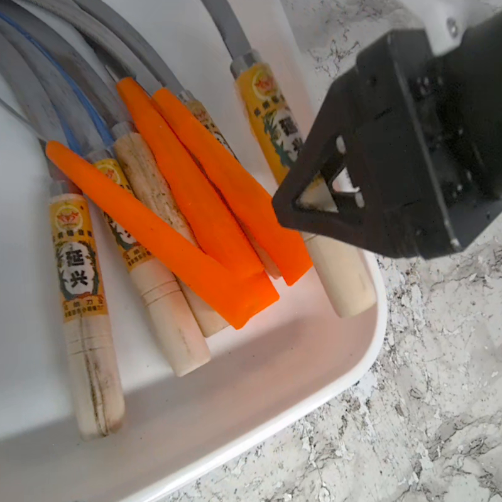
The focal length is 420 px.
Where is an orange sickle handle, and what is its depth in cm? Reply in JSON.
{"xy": [247, 195], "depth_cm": 27.3}
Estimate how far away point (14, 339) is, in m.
0.232
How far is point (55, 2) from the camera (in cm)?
26.5
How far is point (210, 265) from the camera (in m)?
0.241
